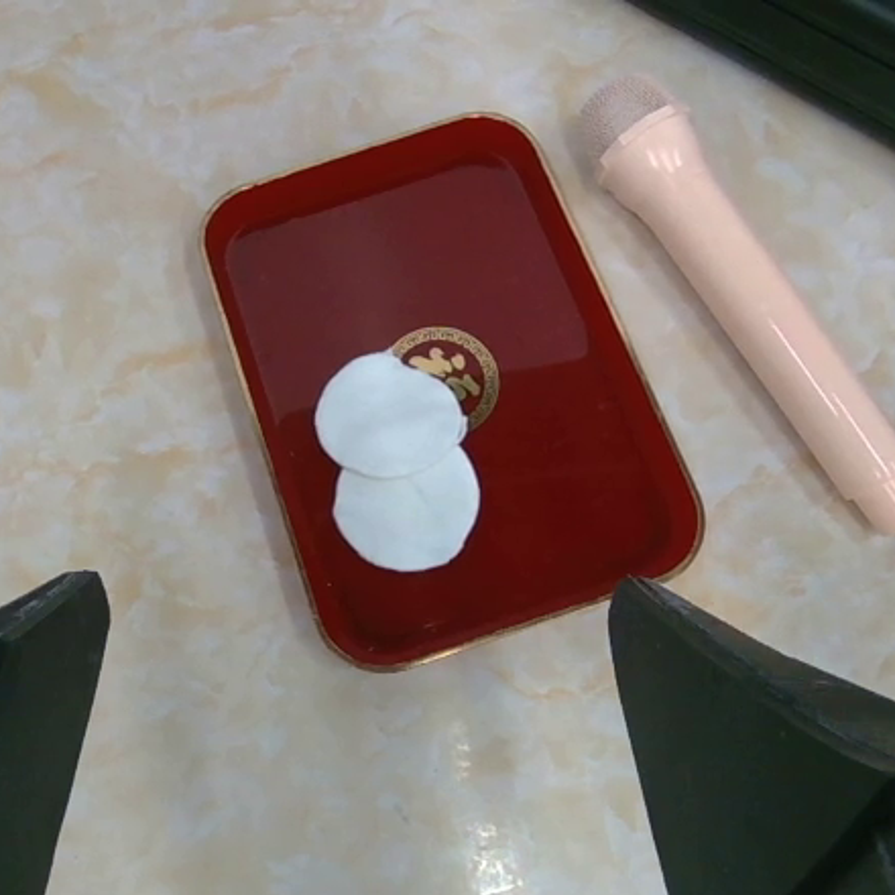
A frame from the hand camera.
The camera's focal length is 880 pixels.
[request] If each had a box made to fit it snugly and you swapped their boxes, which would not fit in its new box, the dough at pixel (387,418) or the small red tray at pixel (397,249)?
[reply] The small red tray
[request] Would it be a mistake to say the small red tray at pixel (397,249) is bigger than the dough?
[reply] No
